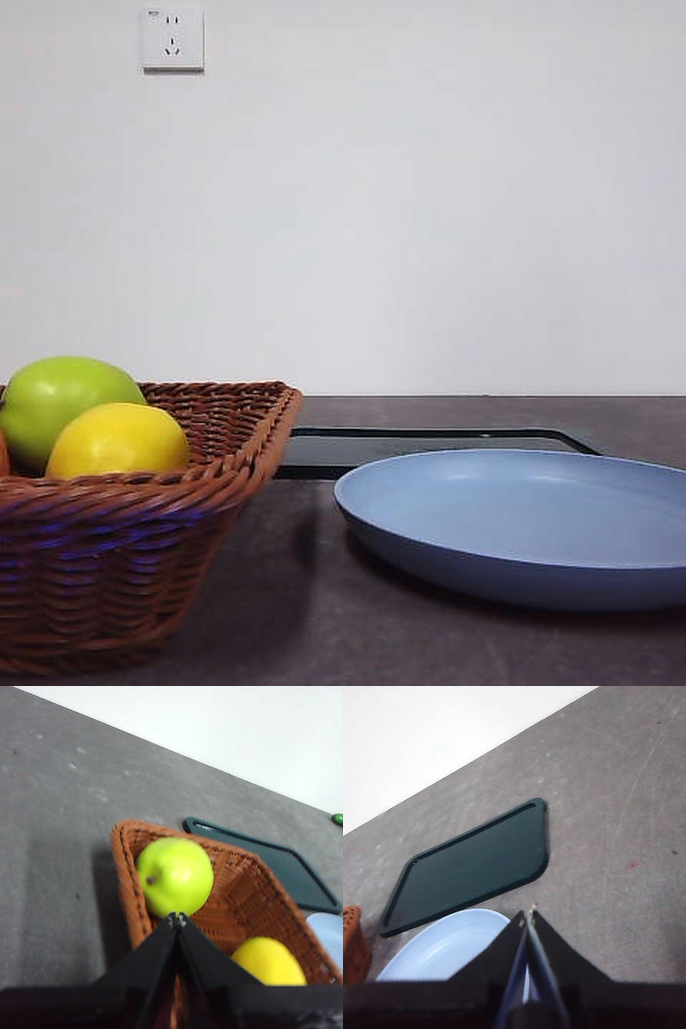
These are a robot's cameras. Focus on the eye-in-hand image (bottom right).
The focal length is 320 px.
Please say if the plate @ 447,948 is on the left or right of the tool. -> Left
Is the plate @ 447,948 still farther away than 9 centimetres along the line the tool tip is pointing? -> Yes
